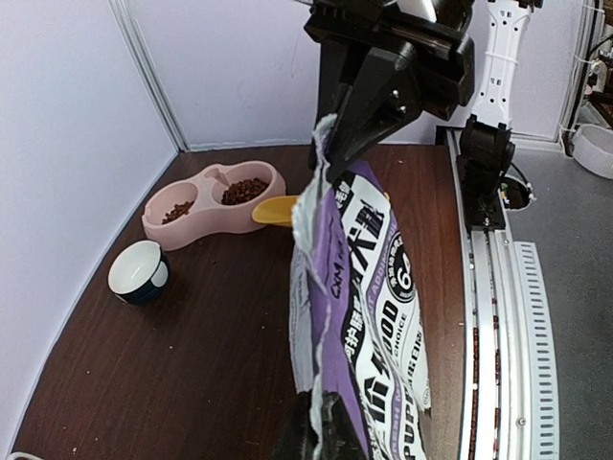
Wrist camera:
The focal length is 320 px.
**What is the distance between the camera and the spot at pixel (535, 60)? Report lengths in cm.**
~48.4 cm.

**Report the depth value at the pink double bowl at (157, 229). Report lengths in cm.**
~55.2 cm.

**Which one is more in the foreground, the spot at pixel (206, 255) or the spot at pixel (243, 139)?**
The spot at pixel (206, 255).

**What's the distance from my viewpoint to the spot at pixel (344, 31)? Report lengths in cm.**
~15.2 cm.

